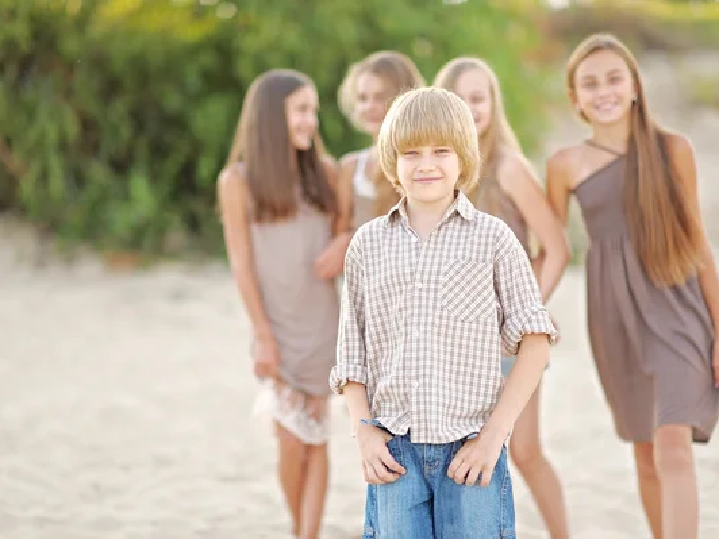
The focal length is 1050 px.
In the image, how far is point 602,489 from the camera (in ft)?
14.8

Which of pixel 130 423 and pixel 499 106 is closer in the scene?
pixel 499 106

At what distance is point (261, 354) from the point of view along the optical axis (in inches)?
145

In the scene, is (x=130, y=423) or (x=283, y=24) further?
(x=283, y=24)

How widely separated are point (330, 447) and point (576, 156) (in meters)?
2.56

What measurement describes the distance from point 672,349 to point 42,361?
5.19 m

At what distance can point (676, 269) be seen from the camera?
3102mm

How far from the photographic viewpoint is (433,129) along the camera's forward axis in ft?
7.23

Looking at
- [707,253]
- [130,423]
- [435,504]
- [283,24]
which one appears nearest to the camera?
[435,504]

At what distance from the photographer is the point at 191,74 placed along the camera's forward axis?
10.0 meters

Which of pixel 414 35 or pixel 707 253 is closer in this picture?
pixel 707 253

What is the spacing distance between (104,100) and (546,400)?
19.6 feet

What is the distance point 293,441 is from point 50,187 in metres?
7.15

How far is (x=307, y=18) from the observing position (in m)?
9.74

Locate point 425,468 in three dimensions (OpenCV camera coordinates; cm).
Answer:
(14, 42, 222)

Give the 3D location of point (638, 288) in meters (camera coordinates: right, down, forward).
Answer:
(0.84, 0.06, 3.15)

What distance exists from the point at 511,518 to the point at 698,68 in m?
16.1

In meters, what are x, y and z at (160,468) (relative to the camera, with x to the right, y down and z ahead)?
(-0.94, 0.94, 4.98)

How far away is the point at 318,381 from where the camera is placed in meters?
3.71

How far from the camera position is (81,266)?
1019 centimetres

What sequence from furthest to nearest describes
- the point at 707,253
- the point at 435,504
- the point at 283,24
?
the point at 283,24
the point at 707,253
the point at 435,504

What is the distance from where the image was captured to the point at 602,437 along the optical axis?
5.42 metres

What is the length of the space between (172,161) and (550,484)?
748cm
